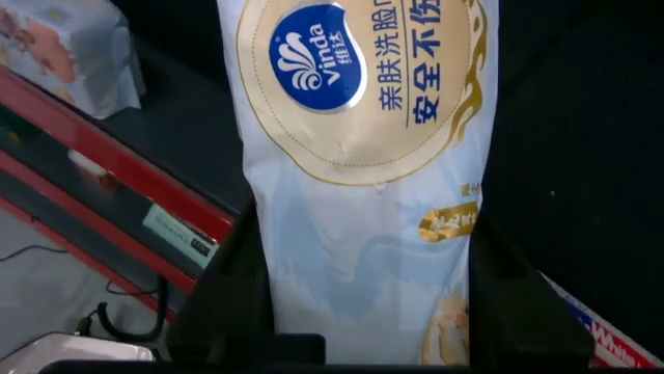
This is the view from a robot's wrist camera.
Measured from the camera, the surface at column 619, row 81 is 36.0 centimeters away.
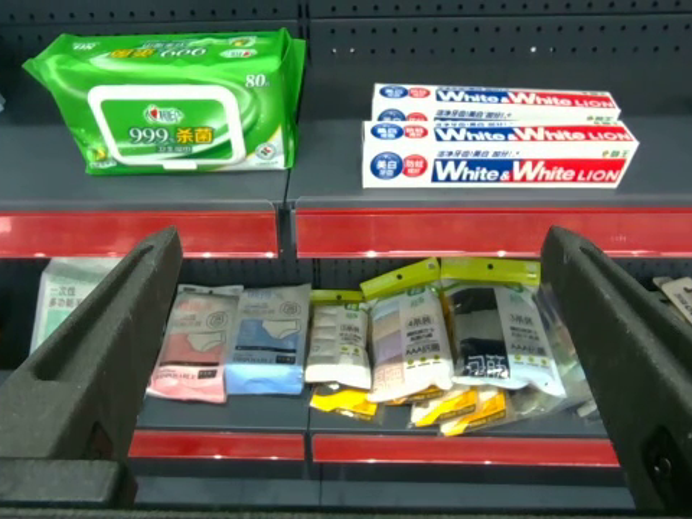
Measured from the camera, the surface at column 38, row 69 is 34.0 centimeters away.
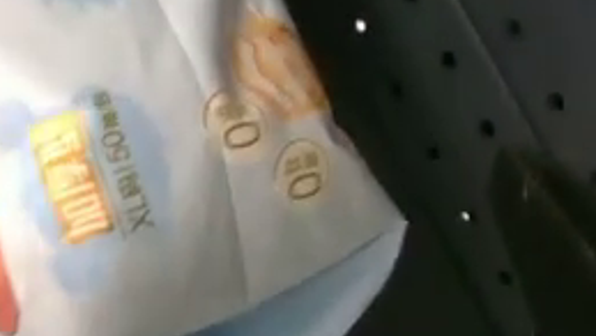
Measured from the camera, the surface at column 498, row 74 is 25.9 centimeters away.
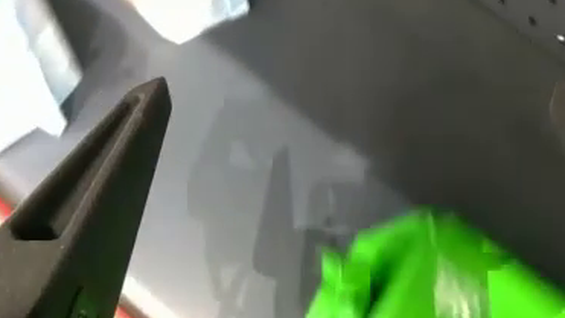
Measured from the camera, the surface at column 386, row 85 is 32.3 centimeters away.
